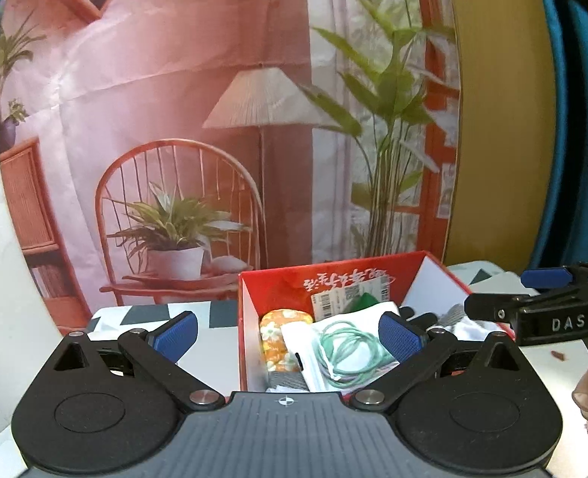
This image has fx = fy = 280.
Say whether the spot at pixel (142, 235) is located less than 730 mm from the camera that shot this.
Answer: yep
the depth at the spot at pixel (290, 179)? Answer in a sentence.
Answer: It's roughly 567 mm from the lens.
Compared with the spot at pixel (164, 286), is the orange floral pouch at (279, 332) farther from the camera?
Answer: nope
The red cardboard box at (292, 283) is further than the spot at pixel (75, 348) by how much? Tell me briefly.
Answer: By about 317 mm.
